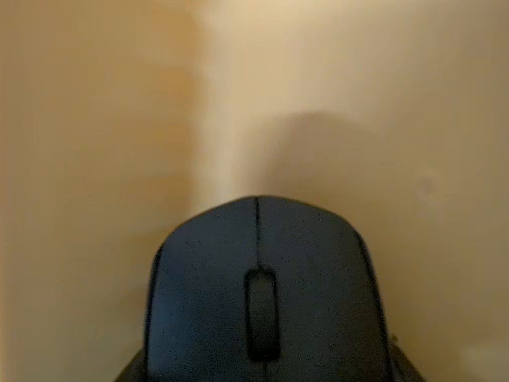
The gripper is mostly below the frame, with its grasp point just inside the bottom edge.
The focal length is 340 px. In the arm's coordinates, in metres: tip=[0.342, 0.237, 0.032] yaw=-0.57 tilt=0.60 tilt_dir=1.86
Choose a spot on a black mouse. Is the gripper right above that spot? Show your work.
Black mouse: at (264, 291)
Going straight down, the gripper lands at: (264, 366)
Offset right in the image ≈ 0.007 m
Offset up in the image ≈ 0.028 m
Image right, in the arm's axes = (cos(yaw), sin(yaw)) = (cos(-0.57), sin(-0.57)) = (0.842, -0.540)
Image up, in the arm's axes = (-sin(yaw), cos(yaw)) = (0.540, 0.842)
Move = offset right · image right + offset up · image up = 0.007 · (0.842, -0.540) + 0.028 · (0.540, 0.842) = (0.021, 0.020) m
Target = tip + move = (0.342, 0.237) + (0.021, 0.020) = (0.363, 0.257) m
Distance to move = √(0.021² + 0.020²) = 0.029 m
Lined up (within 0.02 m)? 0.029 ≥ 0.02, so no
